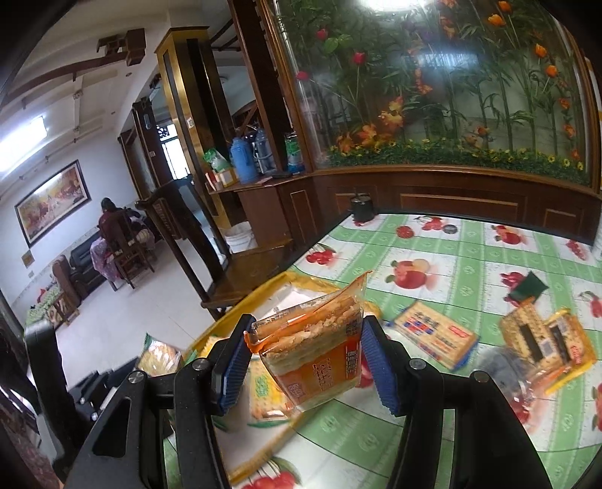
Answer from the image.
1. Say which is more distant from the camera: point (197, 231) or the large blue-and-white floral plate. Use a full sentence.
I'd need a view that shows the large blue-and-white floral plate, and this one doesn't.
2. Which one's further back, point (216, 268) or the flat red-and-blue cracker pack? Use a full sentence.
From the camera's viewpoint, the farther of point (216, 268) and the flat red-and-blue cracker pack is point (216, 268).
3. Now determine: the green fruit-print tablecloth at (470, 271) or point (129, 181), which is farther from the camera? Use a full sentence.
Comparing point (129, 181) and the green fruit-print tablecloth at (470, 271), the more distant object is point (129, 181).
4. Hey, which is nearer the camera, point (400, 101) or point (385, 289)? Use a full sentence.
For point (400, 101) versus point (385, 289), closer to the camera is point (385, 289).
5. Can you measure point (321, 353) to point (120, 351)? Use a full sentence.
The straight-line distance between point (321, 353) and point (120, 351) is 90.7 inches.
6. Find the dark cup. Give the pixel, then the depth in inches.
(361, 209), 22.8 inches
